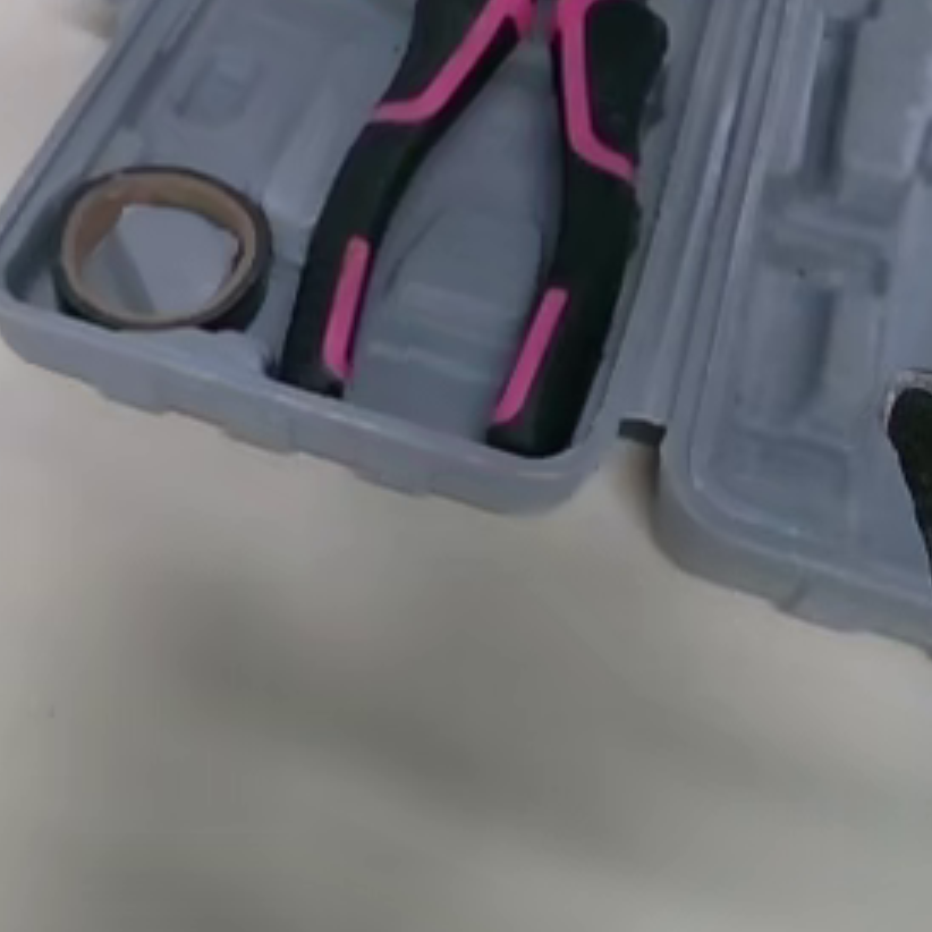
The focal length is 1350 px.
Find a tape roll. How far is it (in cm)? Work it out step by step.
Location: (107, 198)
Opposite edges: (59, 248), (270, 248)
Apparent size = 270 - 59 = 211 px
Physical size ≈ 4.0 cm
Distance = focal length * physical size / apparent size = 1350 * 4.0 / 211 = 25.6 cm
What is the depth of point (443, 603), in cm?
22.6
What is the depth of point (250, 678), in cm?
21.7
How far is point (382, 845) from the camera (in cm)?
20.2
